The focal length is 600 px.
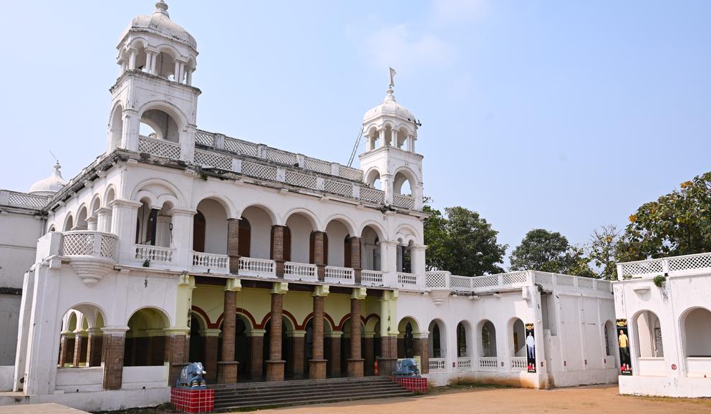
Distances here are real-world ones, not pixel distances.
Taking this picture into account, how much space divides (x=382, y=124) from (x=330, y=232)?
18.5ft

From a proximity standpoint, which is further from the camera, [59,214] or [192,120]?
[59,214]

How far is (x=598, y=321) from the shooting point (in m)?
28.4

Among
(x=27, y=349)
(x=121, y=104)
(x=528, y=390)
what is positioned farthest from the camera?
(x=528, y=390)

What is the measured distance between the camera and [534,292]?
25611 millimetres

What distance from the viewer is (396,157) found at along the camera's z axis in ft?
89.7

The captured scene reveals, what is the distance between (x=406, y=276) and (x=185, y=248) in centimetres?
1014

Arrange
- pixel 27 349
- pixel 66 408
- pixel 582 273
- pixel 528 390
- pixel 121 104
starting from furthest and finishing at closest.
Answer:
pixel 582 273
pixel 528 390
pixel 121 104
pixel 27 349
pixel 66 408

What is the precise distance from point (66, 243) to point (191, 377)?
5.31 meters

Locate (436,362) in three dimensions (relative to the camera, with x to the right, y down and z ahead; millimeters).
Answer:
(3569, 6863, 26260)

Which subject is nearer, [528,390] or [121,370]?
[121,370]

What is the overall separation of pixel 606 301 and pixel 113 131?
2345 centimetres

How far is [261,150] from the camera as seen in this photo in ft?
81.0

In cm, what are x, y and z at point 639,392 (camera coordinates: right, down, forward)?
(1037, 678, 2145)

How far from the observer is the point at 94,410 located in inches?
671

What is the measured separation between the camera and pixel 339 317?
83.1 feet

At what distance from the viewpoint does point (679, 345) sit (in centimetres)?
2058

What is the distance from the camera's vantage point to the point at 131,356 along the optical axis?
20851mm

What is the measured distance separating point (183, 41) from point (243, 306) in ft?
32.2

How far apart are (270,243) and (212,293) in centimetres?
318

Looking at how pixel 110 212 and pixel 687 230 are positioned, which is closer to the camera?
pixel 110 212

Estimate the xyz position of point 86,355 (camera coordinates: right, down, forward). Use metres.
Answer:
(-9.78, 5.42, 22.25)

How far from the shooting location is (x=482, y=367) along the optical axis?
27014 millimetres
